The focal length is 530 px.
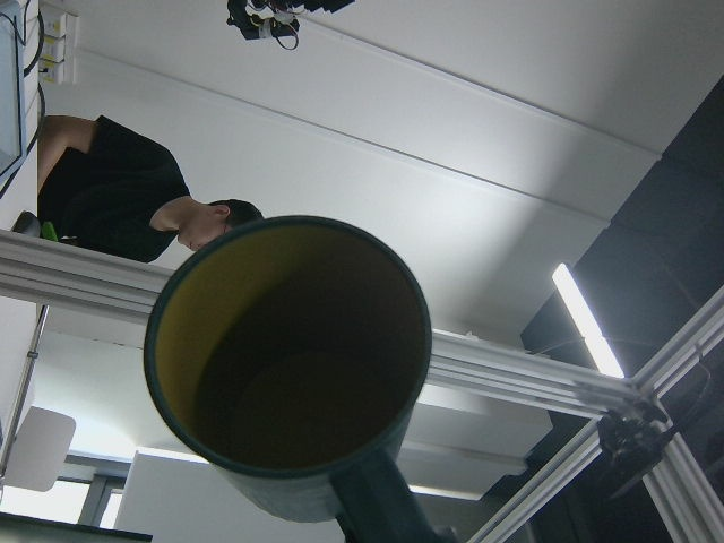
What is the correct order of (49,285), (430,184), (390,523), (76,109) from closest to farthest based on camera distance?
(390,523), (49,285), (76,109), (430,184)

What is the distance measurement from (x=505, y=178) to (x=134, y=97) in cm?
181.1

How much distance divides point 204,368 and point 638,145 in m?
2.97

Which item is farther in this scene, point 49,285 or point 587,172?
point 587,172

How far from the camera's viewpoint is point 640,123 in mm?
2586

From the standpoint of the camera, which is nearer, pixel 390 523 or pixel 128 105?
pixel 390 523

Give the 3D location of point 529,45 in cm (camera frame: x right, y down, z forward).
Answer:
(73.7, -100.8, 231.4)

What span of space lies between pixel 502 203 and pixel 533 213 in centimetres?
19.6

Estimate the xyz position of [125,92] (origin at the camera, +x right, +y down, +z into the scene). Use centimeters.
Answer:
(-104.1, -80.0, 230.3)

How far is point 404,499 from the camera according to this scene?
0.12 metres

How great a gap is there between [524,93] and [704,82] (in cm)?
86.8

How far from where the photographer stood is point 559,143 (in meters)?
2.62

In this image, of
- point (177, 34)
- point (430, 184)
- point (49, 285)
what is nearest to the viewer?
point (49, 285)

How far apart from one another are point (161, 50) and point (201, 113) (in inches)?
11.87

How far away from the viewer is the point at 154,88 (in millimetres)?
2303

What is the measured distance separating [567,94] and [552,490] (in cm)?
212.0

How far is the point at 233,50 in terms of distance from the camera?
88.05 inches

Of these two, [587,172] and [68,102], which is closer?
[68,102]

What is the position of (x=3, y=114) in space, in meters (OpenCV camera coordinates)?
(-0.609, -0.272, 0.889)

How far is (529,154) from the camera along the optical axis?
264.5 centimetres

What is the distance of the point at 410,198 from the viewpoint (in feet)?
9.02

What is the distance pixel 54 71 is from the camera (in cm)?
217.0

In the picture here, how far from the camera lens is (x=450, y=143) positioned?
2572mm
